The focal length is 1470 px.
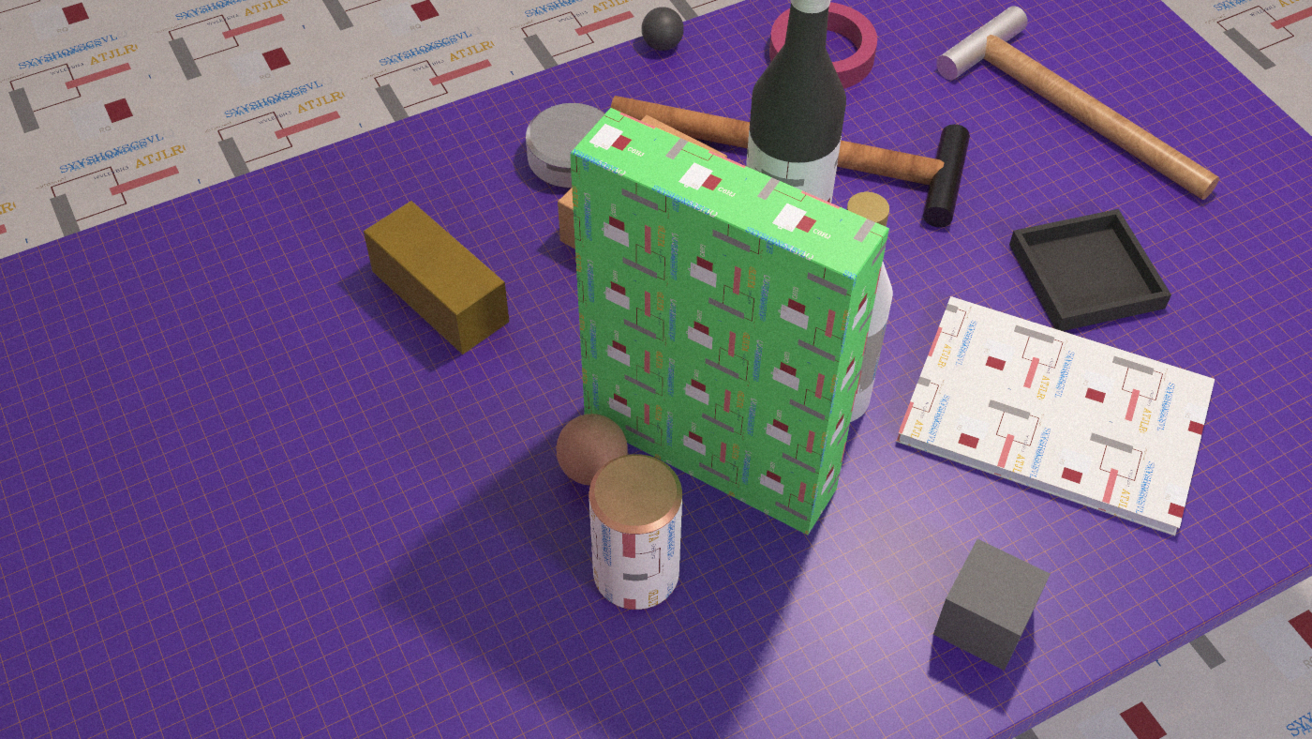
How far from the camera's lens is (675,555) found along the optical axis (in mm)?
1080

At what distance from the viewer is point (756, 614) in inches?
43.92

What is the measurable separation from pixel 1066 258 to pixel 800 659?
18.56 inches

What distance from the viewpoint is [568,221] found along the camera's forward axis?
4.284 feet

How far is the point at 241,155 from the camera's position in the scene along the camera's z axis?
92.76 inches

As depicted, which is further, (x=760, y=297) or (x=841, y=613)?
(x=841, y=613)

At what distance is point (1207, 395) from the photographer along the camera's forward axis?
122.4 cm

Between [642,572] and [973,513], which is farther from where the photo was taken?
[973,513]

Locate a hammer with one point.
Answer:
(851, 154)

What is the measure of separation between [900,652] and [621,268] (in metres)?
0.355

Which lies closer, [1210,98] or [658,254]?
[658,254]

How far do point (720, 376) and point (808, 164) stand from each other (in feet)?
0.750

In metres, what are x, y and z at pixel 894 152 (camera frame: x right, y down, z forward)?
(0.222, -0.202, 1.372)

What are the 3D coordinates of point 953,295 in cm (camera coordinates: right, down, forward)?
(26.3, -6.5, 130.2)

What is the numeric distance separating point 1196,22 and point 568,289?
1.708m

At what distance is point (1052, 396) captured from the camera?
48.13 inches

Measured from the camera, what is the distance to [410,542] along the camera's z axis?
3.774 feet

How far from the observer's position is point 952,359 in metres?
1.244
